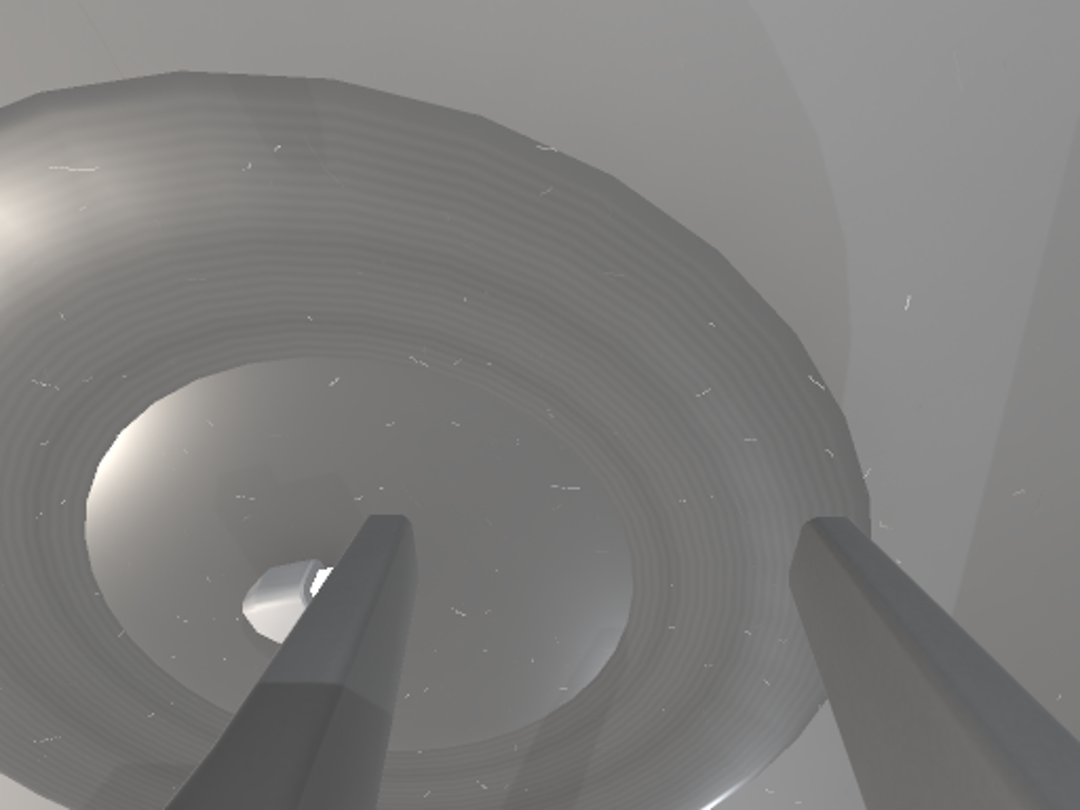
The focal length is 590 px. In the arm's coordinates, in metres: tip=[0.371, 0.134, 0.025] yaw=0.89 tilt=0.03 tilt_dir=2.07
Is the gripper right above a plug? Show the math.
Plug: pixel (283, 598)
Spot straight below the gripper: (588, 431)
Gap right in the image ≈ -0.073 m
Gap up in the image ≈ -0.041 m
Image right, in the arm's axes = (cos(yaw), sin(yaw)) = (cos(0.89), sin(0.89)) = (0.629, 0.777)
Image up, in the arm's axes = (-sin(yaw), cos(yaw)) = (-0.777, 0.629)
Move = gap right × image right + gap up × image up = -0.073 × (0.629, 0.777) + (-0.041) × (-0.777, 0.629) = (-0.014, -0.083) m
New position = tip + move = (0.371, 0.134) + (-0.014, -0.083) = (0.357, 0.051) m
Length of the move = √((-0.014)² + (-0.083)²) = 0.084 m
Lined up (within 0.02 m)? 0.084 ≥ 0.02, so no
